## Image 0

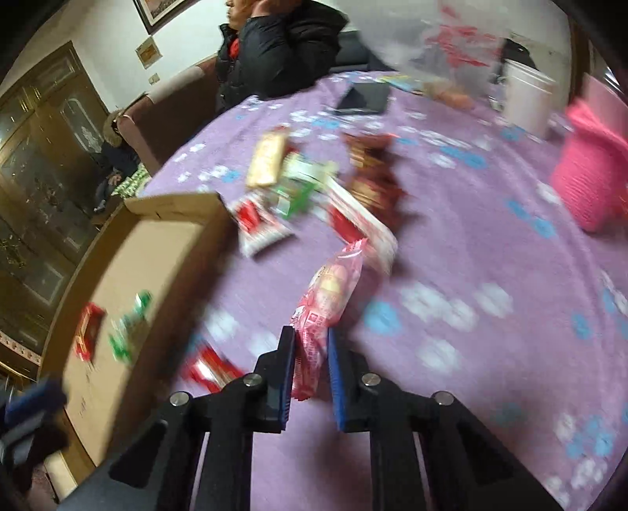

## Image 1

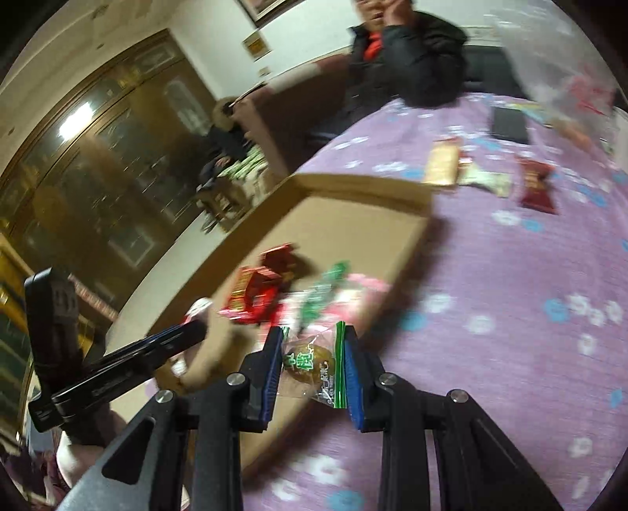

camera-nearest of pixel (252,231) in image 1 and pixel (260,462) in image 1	pixel (260,462) in image 1
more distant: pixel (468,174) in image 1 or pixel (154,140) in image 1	pixel (154,140) in image 1
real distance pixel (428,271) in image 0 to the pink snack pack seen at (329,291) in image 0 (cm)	7
